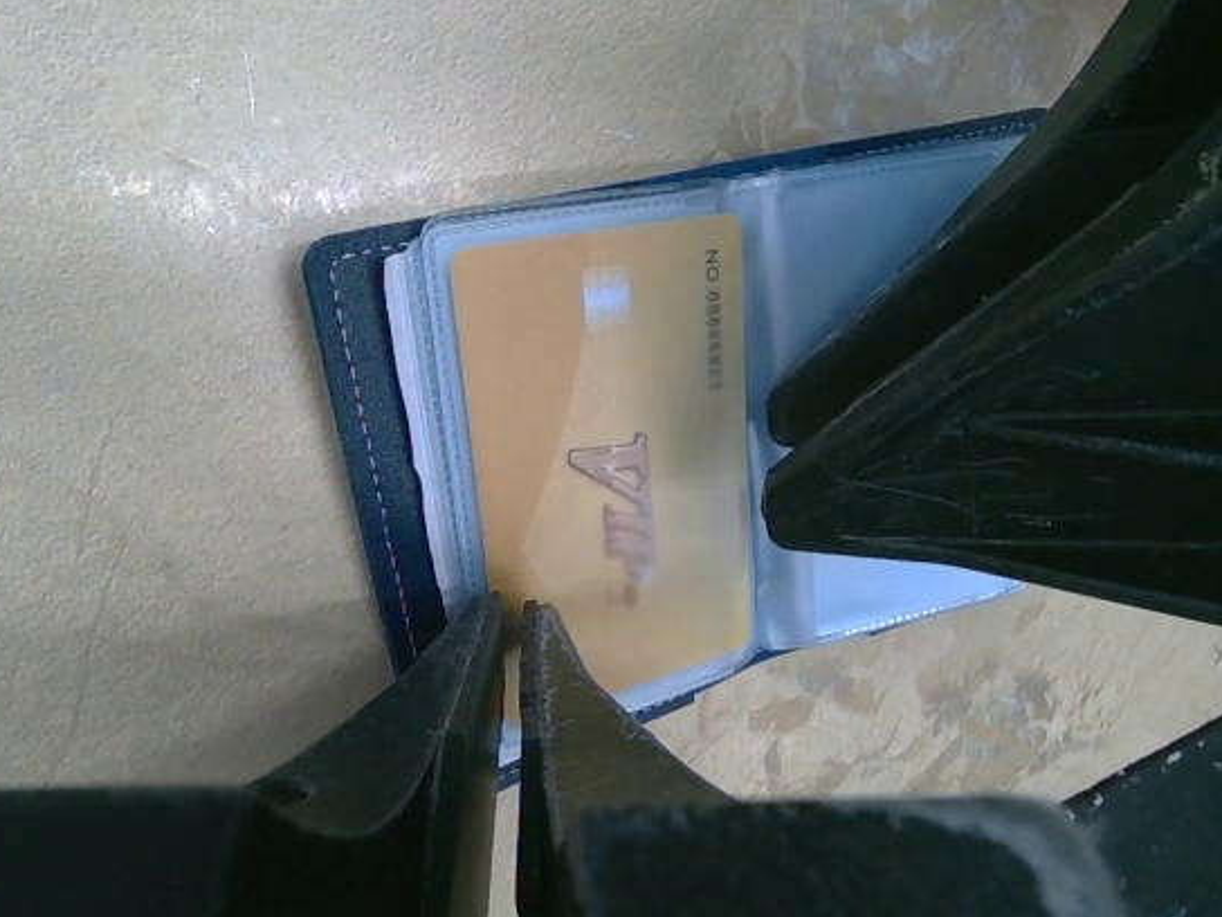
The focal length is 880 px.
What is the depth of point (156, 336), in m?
0.124
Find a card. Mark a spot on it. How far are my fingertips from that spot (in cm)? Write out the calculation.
Where the fingertips would meet: at (509, 619), depth ≈ 14.8 cm
Card: at (600, 338), depth ≈ 14.5 cm
Forward = object depth − fingertip depth = 14.5 − 14.8 = -0.3 cm
Right of the fingertips ≈ 1.5 cm
Down from the fingertips ≈ -4.7 cm
Total distance = √(forward² + right² + down²) = √((-0.3)² + 1.5² + (-4.7)²) = 4.9 cm
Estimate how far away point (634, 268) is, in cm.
14.4
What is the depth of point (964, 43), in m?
0.189
